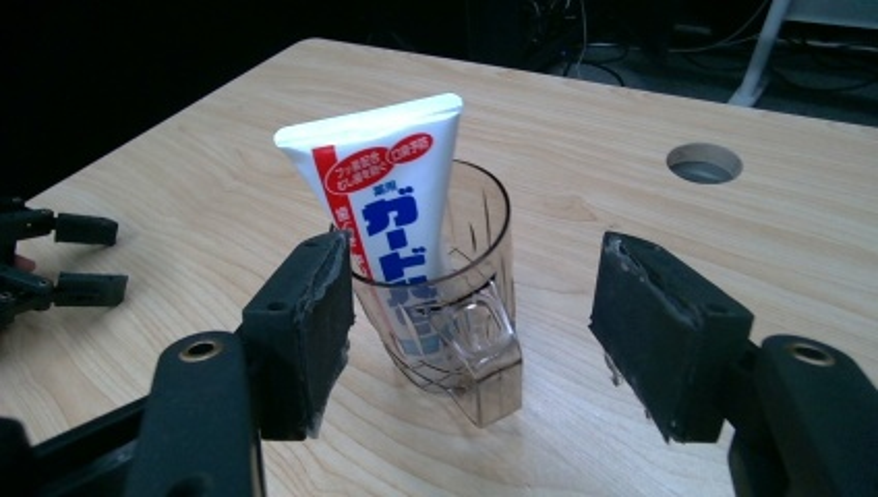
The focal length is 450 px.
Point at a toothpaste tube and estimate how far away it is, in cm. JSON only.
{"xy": [373, 156], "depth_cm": 14.6}
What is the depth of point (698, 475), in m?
0.195
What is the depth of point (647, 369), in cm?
8.2
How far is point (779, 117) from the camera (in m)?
0.349
